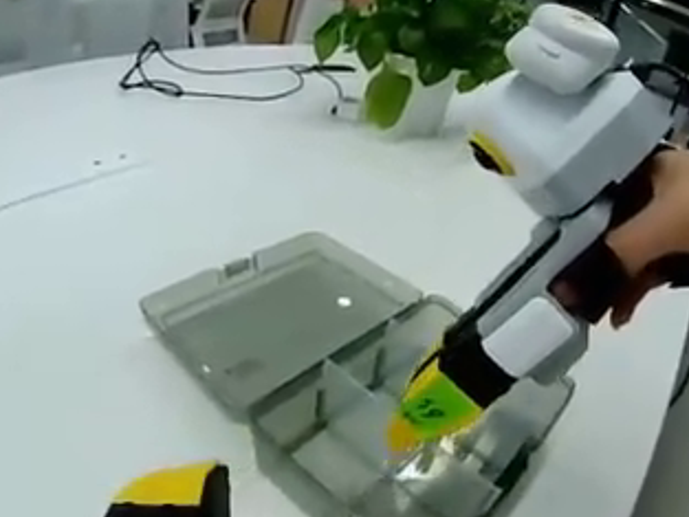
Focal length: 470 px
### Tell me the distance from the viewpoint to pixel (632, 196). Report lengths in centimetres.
15.2 cm

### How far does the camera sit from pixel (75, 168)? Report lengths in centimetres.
47.3 cm

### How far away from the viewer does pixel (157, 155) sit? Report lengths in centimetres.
53.0 cm

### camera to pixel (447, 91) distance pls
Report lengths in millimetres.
718 mm

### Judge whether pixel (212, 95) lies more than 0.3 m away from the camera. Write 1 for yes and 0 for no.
1

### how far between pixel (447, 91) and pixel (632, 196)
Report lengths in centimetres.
62.2 cm

